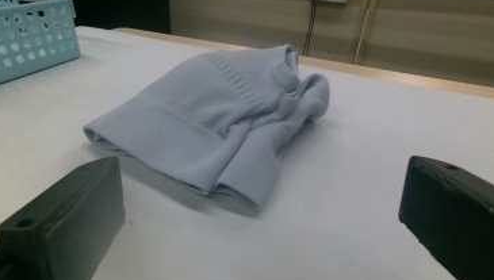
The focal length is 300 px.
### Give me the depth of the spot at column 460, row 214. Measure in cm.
Depth: 7.2 centimetres.

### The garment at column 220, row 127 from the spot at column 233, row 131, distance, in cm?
Just about 1.4 centimetres.

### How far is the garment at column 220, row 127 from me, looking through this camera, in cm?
The depth is 23.1 centimetres.

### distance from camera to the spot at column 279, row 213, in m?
Estimated at 0.197 metres.

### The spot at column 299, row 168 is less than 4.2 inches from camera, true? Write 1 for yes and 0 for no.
0

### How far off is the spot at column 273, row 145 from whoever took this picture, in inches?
I'd say 8.6 inches.

